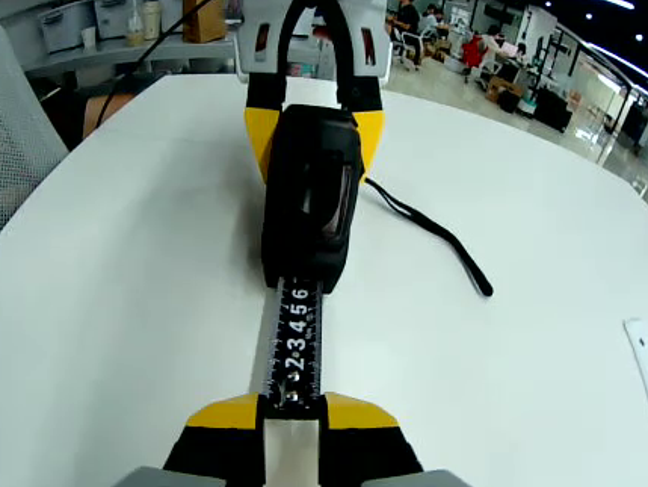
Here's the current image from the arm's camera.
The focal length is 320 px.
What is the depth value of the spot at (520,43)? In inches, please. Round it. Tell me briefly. In this image, the depth of the spot at (520,43) is roughly 160 inches.
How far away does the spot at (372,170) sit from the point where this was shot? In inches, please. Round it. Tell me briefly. The estimated depth of the spot at (372,170) from the camera is 12 inches.
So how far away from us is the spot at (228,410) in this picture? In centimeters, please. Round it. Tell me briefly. The range from the camera to the spot at (228,410) is 8 centimeters.
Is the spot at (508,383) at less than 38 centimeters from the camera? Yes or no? Yes.
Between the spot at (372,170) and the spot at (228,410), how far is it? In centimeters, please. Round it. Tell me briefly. Taking depth into account, the spot at (228,410) and the spot at (372,170) are 26 centimeters apart.
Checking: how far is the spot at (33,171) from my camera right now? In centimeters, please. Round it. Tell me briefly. The spot at (33,171) sits 22 centimeters from the camera.
